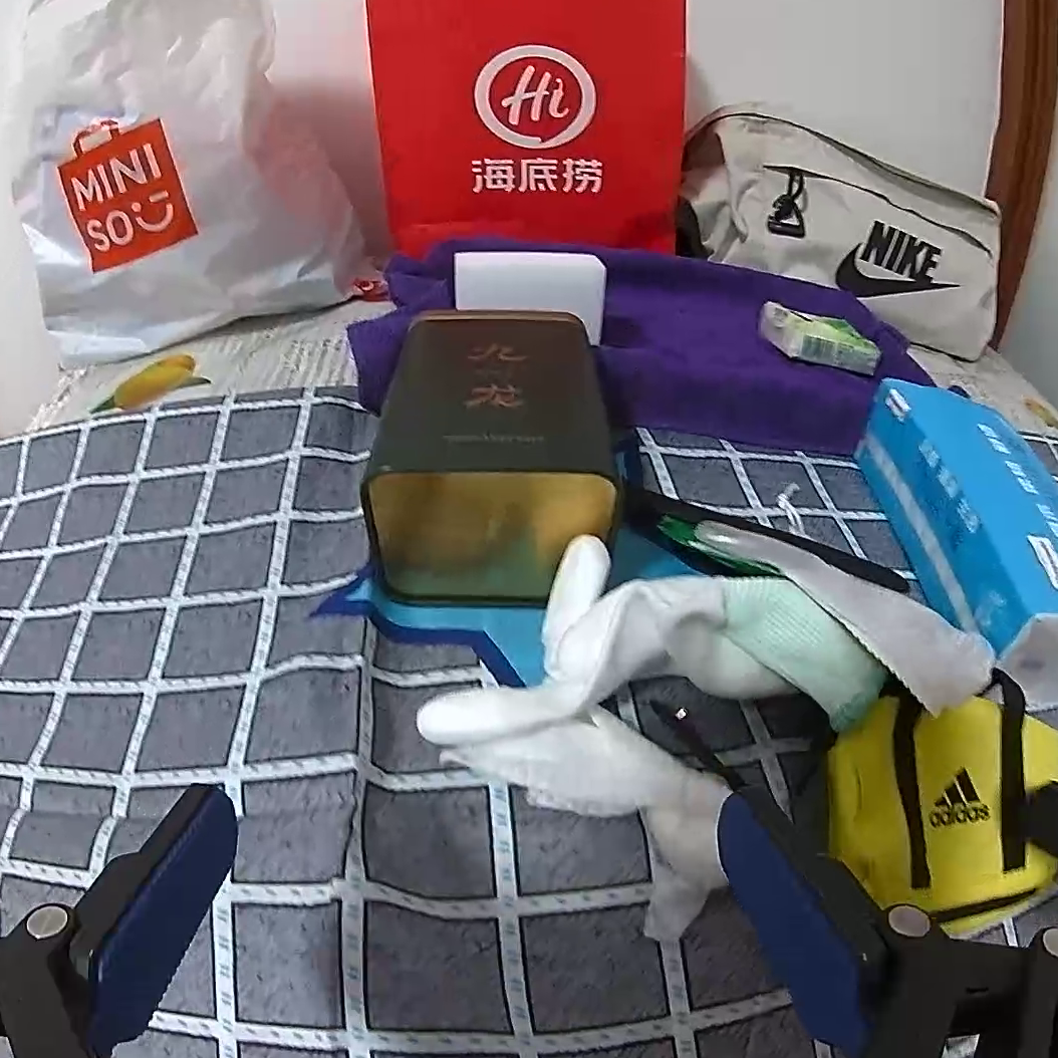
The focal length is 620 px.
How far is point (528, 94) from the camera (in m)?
0.32
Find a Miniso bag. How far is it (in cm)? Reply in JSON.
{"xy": [178, 209], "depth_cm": 28.8}
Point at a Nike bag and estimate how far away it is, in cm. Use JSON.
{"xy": [786, 200], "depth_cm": 36.6}
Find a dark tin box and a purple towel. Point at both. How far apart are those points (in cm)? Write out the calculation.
Dark tin box: pixel (490, 467), depth ≈ 17.8 cm
Purple towel: pixel (730, 381), depth ≈ 26.5 cm
Difference in the image plane ≈ 13.8 cm
Depth difference = 26.5 - 17.8 = 8.7 cm
Distance = √(difference in the image plane² + depth difference²) = √(13.8² + 8.7²) = 16.3 cm
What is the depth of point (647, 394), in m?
0.28
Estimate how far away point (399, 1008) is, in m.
0.13
